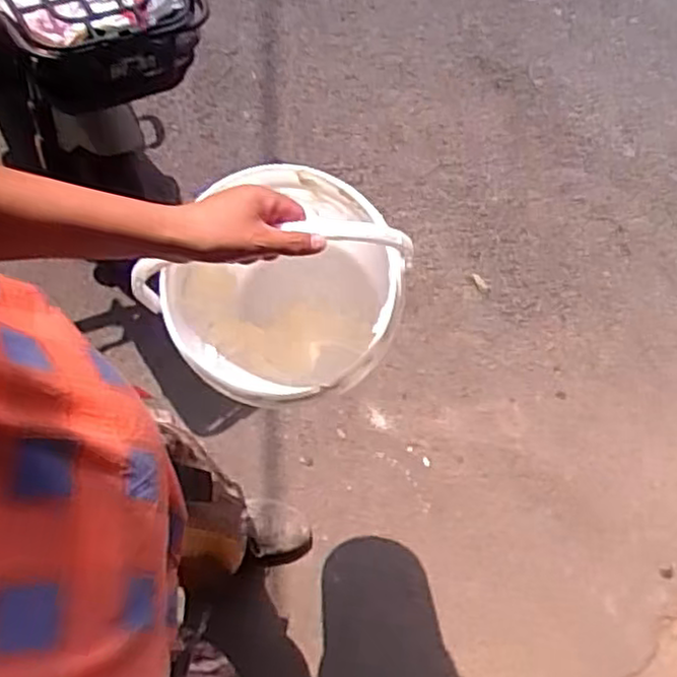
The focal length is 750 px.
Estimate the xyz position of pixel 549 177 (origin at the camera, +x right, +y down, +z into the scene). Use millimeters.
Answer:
(523, -400, 1849)

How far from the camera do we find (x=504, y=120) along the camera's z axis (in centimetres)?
195.2

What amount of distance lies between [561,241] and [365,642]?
989mm

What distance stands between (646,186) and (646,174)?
4.7 cm

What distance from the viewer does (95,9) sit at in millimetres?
1093

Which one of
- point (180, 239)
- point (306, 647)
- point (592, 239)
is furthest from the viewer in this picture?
point (592, 239)

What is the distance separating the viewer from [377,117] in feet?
6.289

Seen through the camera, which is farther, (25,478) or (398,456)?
(398,456)

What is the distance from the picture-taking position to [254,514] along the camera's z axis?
1.391 m

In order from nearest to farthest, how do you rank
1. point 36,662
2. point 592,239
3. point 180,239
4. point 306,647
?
point 36,662, point 180,239, point 306,647, point 592,239

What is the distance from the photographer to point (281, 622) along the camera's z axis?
1.366 meters

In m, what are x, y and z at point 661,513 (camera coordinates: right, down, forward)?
(0.626, 0.338, 1.452)

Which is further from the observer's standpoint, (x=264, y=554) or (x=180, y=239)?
(x=264, y=554)

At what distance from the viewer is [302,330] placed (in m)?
1.011

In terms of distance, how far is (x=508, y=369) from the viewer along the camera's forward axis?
1570mm

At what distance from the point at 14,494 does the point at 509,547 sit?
1248mm

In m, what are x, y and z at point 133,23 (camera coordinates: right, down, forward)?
(-0.301, -0.462, 1.092)

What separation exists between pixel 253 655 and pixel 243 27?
1.532 m

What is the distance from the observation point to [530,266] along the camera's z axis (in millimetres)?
1691

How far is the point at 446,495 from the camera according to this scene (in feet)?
4.789

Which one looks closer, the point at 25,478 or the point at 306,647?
the point at 25,478

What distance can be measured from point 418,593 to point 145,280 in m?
0.905

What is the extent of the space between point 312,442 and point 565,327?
59.9 cm
